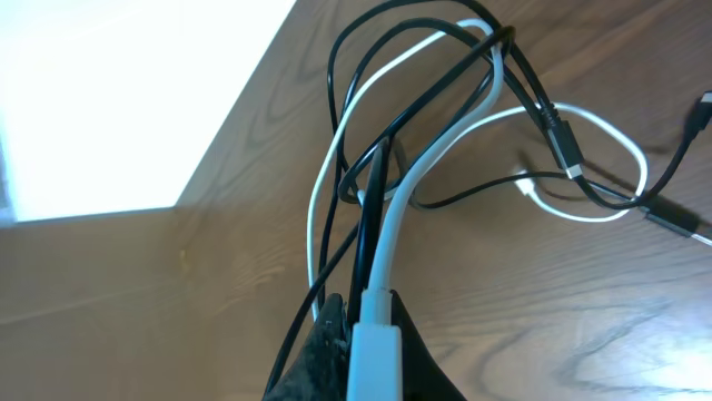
camera depth of pixel (x=617, y=95) (millimetres) = 272
pixel (x=92, y=364) depth estimate (millimetres) = 807
depth reading for pixel (x=287, y=149) (millimetres) = 604
pixel (x=28, y=371) distance to camera (millimetres) = 742
measured distance pixel (x=28, y=371) to pixel (x=287, y=149) (millimetres) = 726
